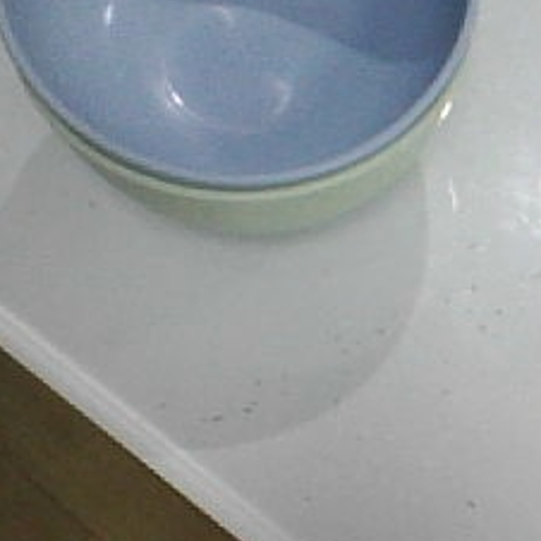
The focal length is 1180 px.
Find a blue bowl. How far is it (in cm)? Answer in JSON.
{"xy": [231, 27], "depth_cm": 38.5}
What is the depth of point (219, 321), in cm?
36.9
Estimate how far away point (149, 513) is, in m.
1.146
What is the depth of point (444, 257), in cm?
37.9
